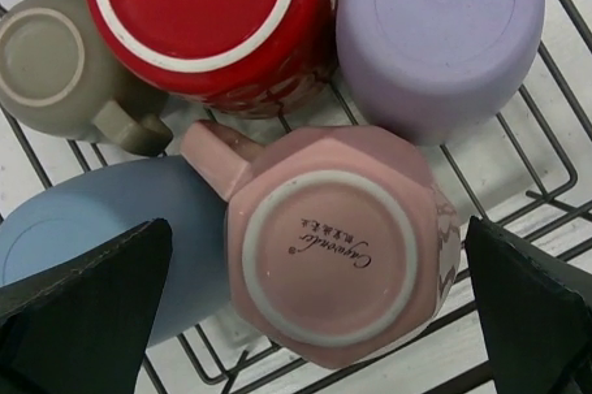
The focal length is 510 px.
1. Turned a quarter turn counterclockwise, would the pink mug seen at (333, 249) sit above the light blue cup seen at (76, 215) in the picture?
yes
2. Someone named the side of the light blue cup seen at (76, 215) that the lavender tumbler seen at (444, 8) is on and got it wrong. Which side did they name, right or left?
left
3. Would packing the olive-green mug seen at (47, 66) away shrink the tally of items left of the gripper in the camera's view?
yes
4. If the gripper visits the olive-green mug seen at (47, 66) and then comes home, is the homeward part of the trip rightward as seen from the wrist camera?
yes
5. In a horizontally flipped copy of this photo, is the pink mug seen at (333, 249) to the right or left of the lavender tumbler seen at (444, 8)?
right
